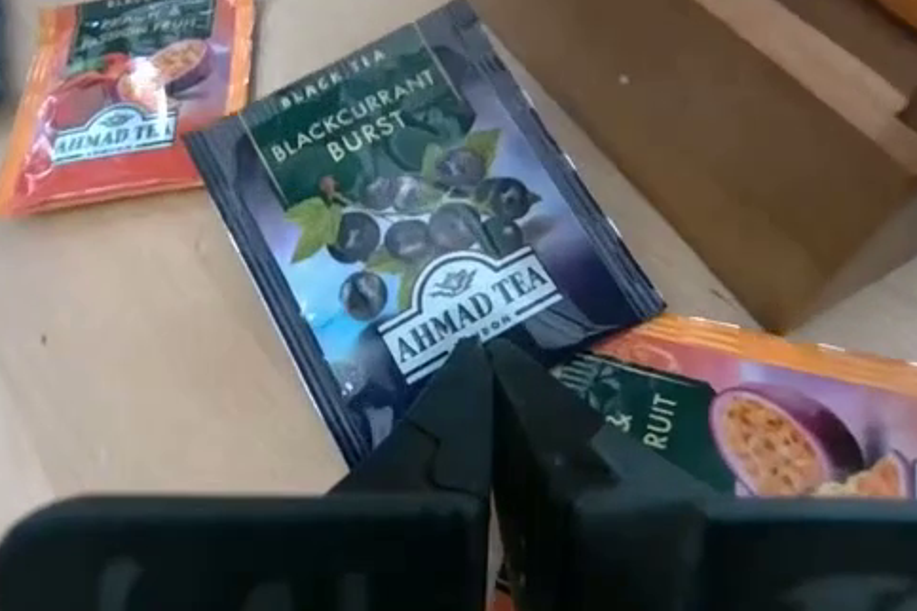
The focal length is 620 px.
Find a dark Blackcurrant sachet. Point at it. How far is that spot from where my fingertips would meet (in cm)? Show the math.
Where the fingertips would meet: at (492, 377), depth: about 10.9 cm
Dark Blackcurrant sachet: at (424, 234), depth: about 11.9 cm
Ahead = object depth - fingertip depth = 11.9 - 10.9 = 1.0 cm
Right of the fingertips: about -1.2 cm
Down from the fingertips: about -2.6 cm
Total distance = sqrt(ahead^2 + right^2 + down^2) = sqrt(1.0^2 + (-1.2)^2 + (-2.6)^2) = 3.0 cm
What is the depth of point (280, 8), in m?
0.175
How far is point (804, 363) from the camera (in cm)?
10.3
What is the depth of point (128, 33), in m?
0.175
